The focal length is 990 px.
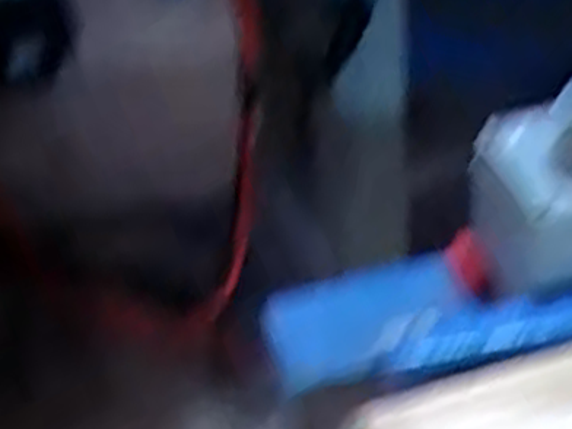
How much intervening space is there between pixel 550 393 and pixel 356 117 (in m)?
0.978

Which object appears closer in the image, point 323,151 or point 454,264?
point 454,264

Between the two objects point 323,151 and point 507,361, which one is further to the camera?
point 323,151

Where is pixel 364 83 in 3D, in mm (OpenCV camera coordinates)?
(109, -182, 1370)

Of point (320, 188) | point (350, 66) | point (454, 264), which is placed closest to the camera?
point (454, 264)

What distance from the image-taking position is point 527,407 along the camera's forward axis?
1.446 feet

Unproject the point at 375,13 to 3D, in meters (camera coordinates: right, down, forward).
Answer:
(0.116, -0.260, 1.274)

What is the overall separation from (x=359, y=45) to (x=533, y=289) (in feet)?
2.814

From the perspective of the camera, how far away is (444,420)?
43.7 centimetres

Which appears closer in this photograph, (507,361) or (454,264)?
(507,361)

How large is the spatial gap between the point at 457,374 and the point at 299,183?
3.292 feet

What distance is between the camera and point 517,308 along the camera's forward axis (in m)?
0.484

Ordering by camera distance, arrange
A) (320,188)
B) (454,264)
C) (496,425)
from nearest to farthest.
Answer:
(496,425) → (454,264) → (320,188)

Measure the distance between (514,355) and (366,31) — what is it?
881 mm

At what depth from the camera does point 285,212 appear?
1.458m

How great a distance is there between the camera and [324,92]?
140.4 centimetres

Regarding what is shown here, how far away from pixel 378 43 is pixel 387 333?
0.867 metres

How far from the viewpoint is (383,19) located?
129.0 cm

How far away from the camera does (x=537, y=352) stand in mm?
463

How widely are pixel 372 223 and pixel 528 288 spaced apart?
1089 mm

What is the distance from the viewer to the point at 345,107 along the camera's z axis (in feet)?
4.514

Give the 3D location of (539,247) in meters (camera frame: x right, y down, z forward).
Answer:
(0.124, 0.016, 0.477)

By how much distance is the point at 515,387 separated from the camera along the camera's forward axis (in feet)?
1.474
